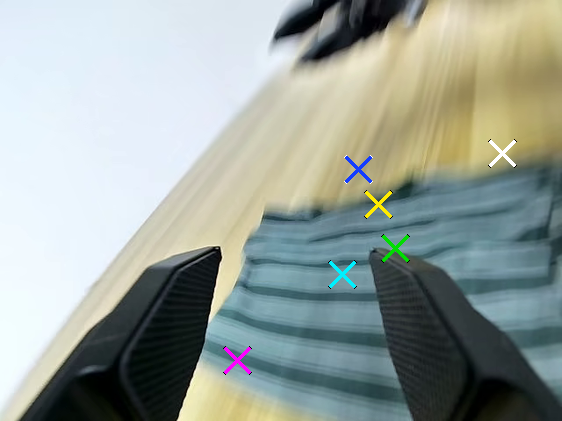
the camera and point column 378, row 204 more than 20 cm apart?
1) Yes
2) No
1) Yes
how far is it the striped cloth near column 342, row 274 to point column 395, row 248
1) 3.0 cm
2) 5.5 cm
2) 5.5 cm
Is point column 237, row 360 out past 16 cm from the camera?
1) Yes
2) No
1) Yes
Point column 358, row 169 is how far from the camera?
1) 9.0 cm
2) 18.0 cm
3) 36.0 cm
3) 36.0 cm
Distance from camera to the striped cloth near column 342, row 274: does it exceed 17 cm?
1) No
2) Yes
2) Yes
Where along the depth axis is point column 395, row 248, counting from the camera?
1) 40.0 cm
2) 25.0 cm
2) 25.0 cm
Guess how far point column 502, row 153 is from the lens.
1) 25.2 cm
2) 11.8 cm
1) 25.2 cm
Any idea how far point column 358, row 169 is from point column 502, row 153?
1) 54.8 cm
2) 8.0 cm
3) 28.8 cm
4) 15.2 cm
4) 15.2 cm
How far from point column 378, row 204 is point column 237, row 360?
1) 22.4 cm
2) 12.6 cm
1) 22.4 cm
